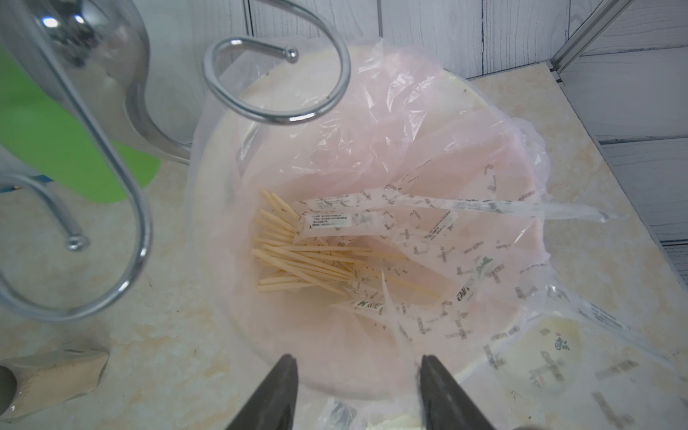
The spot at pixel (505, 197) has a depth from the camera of 6.0 in.
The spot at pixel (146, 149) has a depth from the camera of 6.4 in.
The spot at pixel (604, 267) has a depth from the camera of 16.5 in.
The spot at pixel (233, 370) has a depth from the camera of 12.1 in.
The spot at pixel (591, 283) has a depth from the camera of 16.1 in.
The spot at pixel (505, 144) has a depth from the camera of 6.0 in.
